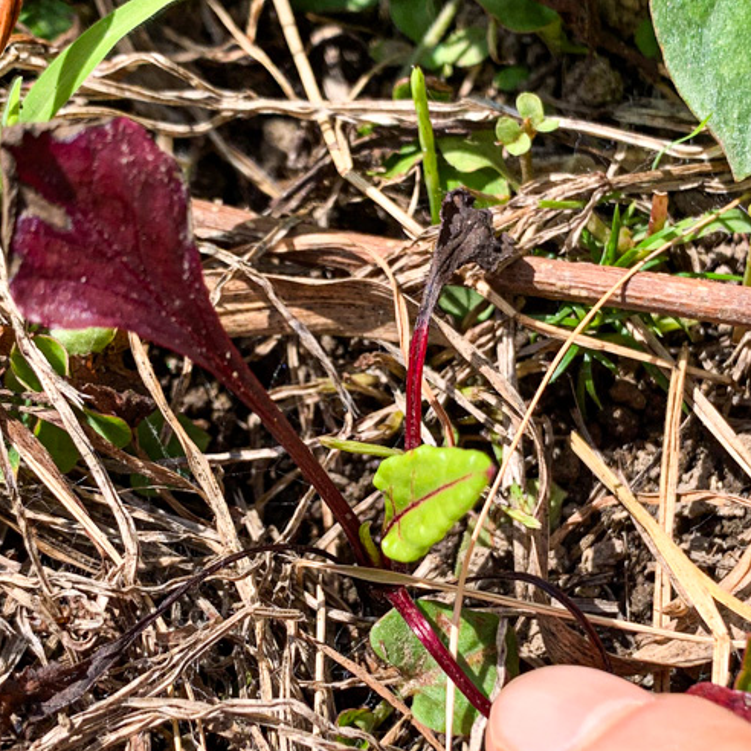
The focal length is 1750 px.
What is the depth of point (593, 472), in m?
0.137
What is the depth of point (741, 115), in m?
0.131
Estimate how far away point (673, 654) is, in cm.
12.8
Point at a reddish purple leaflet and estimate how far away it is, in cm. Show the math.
Pixel: (145, 289)
Opposite edges: (14, 128), (486, 712)
Apparent size = √((486 - 14)² + (712 - 128)²) = 751 px
Physical size ≈ 4.7 cm
Distance from the camera = focal length · physical size / apparent size = 1750 · 4.7 / 751 = 11.0 cm
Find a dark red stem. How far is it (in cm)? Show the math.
Pixel: (339, 509)
Opposite edges: (222, 333), (486, 713)
Apparent size = √((486 - 222)² + (713 - 333)²) = 463 px
Physical size ≈ 3.2 cm
Distance from the camera = focal length · physical size / apparent size = 1750 · 3.2 / 463 = 12.1 cm
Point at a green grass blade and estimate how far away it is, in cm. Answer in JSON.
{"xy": [116, 31], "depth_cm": 12.6}
